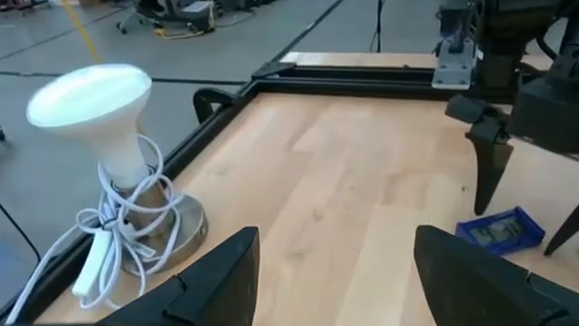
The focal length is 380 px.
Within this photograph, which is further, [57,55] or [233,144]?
[57,55]

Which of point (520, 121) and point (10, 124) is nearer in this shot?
point (520, 121)

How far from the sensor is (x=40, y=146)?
8.161 feet

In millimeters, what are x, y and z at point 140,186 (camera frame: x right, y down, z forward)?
(-130, 21, 335)

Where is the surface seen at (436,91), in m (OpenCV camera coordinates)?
(0.206, -0.101, 0.531)

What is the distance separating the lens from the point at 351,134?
499mm

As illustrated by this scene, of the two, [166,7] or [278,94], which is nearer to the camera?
[278,94]

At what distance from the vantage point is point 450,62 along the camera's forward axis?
22.57 inches

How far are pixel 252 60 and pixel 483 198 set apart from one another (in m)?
2.989

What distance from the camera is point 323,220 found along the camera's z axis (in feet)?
1.241

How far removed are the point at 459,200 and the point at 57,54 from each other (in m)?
4.554

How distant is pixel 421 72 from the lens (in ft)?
1.905

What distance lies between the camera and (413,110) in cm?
52.6

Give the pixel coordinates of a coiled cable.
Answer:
[126, 226]

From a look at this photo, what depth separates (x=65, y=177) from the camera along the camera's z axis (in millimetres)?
2137

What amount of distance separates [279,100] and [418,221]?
33.0cm

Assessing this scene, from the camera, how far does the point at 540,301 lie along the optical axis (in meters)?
0.061

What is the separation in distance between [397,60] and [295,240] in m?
0.438
